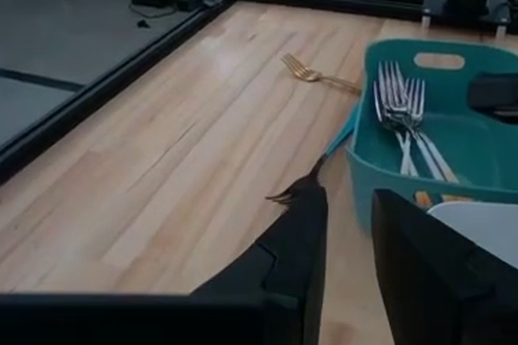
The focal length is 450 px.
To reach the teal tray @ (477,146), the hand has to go right.
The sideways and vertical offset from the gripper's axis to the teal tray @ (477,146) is 14.4 centimeters right and 10.0 centimeters down.
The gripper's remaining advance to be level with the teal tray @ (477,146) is 30.4 centimeters.
